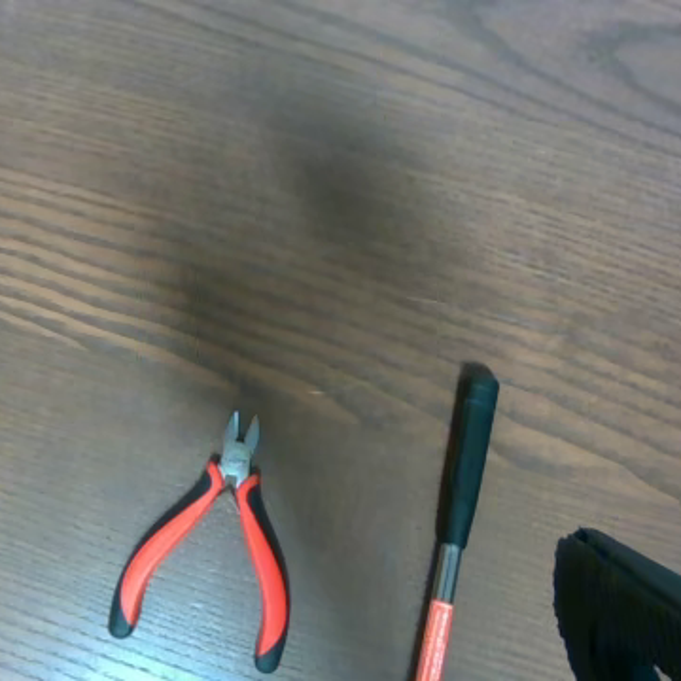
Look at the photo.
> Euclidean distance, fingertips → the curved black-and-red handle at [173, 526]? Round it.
About 18 centimetres
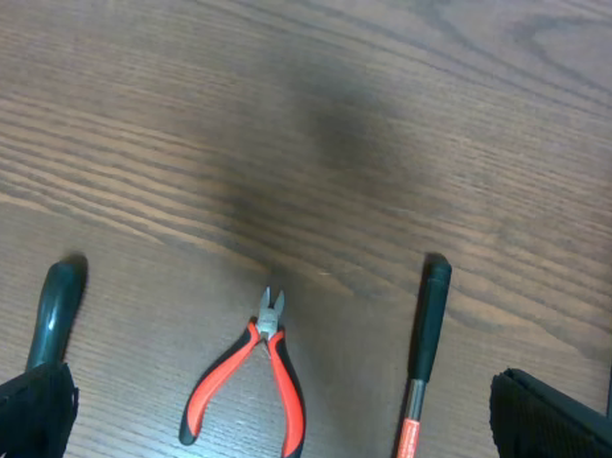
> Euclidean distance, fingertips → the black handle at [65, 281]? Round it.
About 22 centimetres
